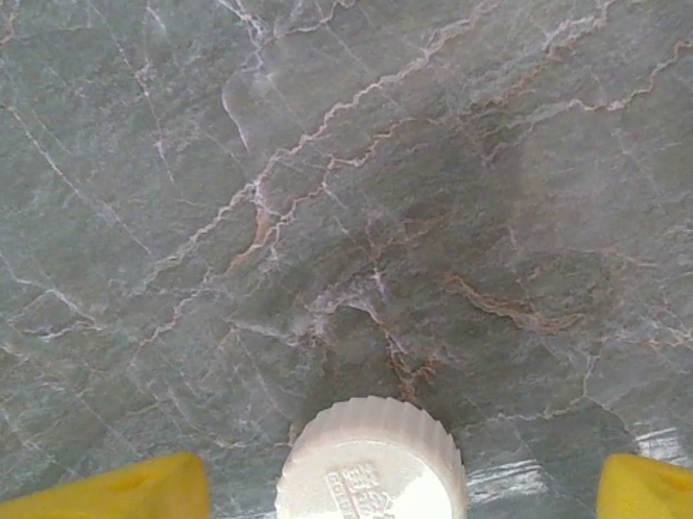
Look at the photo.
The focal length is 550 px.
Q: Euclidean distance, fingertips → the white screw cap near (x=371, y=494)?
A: about 0.024 meters
